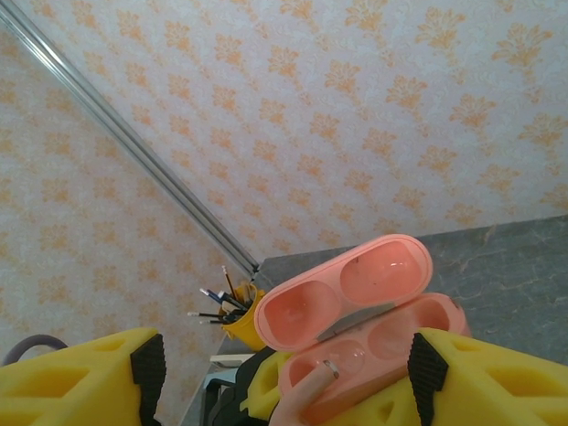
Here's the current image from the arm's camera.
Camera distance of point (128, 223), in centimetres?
78.2 cm.
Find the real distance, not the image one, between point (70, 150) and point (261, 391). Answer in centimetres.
74.9 cm.
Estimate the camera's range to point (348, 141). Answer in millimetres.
606 mm.
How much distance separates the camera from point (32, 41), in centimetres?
68.3 cm.
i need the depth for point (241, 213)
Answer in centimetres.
87.2 cm.
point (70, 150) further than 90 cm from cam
No.
